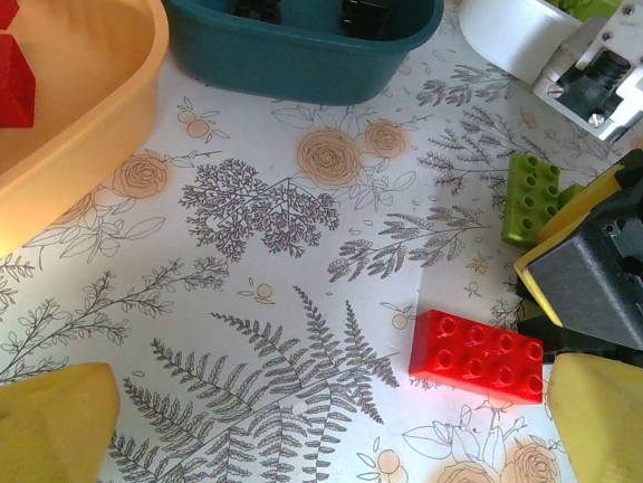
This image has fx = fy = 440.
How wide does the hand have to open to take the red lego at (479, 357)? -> 3.3 cm
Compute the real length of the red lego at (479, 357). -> 6.6 cm
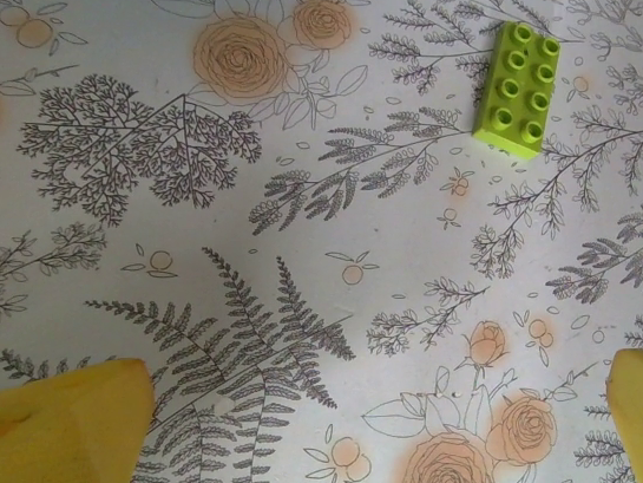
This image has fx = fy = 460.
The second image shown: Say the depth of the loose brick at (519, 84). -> 21.8 cm
